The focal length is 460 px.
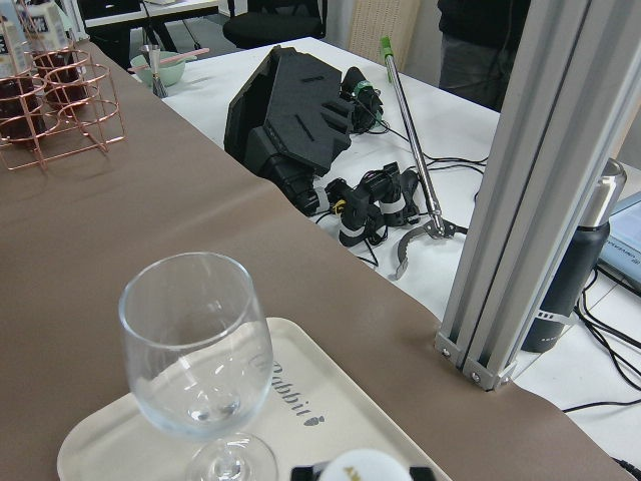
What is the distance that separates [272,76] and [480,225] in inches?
23.86

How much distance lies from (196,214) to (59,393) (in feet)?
0.88

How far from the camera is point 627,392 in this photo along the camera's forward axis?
1.719 feet

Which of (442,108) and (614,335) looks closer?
(614,335)

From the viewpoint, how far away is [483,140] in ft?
3.27

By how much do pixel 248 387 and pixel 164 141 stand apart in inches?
24.09

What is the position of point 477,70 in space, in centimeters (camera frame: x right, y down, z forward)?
(42.5, -46.1, 126.7)

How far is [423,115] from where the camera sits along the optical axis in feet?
3.59

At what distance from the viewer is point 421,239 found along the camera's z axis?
0.73 m

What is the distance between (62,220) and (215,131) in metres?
0.48

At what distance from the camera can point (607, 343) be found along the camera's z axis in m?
0.58

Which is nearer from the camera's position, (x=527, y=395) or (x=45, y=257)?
(x=527, y=395)

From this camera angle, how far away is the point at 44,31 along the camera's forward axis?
27.57 inches

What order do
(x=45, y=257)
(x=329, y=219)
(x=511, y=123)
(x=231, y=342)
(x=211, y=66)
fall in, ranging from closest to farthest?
(x=231, y=342) → (x=511, y=123) → (x=45, y=257) → (x=329, y=219) → (x=211, y=66)

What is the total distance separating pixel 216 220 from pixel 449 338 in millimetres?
325

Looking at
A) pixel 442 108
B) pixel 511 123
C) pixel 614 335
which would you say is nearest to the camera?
pixel 511 123

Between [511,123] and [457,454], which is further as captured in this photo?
[457,454]

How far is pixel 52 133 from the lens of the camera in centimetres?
76.5

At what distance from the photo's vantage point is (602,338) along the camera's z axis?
0.58m

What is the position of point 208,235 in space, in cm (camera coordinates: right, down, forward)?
(-13.9, -0.4, 57.1)

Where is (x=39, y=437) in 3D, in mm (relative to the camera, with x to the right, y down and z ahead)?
(-226, 159, 370)

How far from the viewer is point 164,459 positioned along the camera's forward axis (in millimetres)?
357

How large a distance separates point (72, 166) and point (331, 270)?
44.1 centimetres
